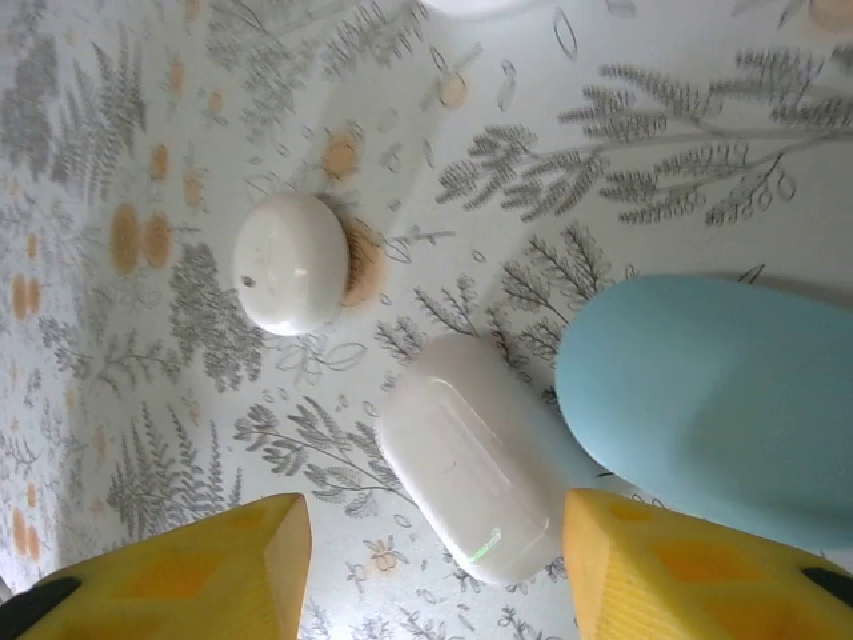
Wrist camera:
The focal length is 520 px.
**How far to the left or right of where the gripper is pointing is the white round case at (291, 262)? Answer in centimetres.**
4.4 left

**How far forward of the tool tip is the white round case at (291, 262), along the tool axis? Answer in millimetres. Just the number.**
87

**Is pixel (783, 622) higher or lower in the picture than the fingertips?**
lower

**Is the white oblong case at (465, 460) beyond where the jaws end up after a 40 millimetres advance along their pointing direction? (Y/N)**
N

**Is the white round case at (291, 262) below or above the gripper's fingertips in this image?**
above

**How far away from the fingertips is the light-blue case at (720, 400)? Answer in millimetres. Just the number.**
53

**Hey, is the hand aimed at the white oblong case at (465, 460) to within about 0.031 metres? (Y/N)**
Y

